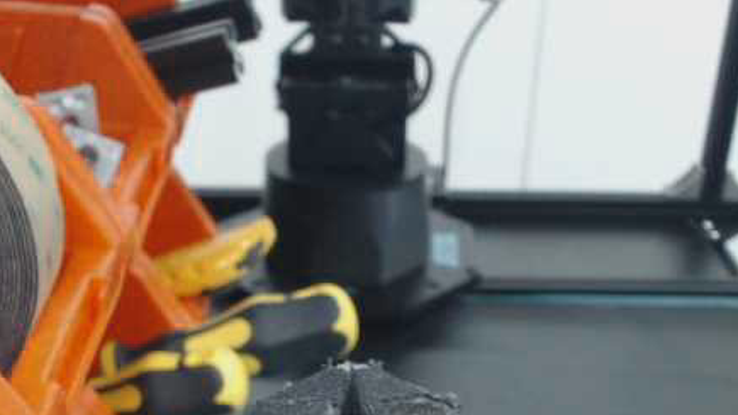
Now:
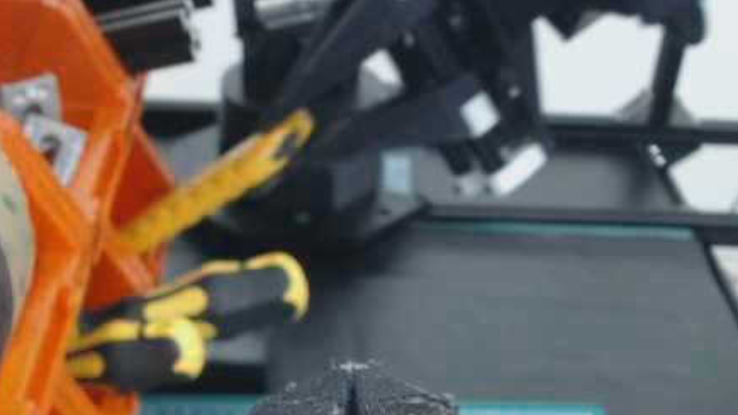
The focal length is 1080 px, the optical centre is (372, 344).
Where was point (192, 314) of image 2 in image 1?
[235, 345]
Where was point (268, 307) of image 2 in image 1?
[317, 338]
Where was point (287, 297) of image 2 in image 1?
[337, 327]
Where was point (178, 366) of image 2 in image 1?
[220, 397]
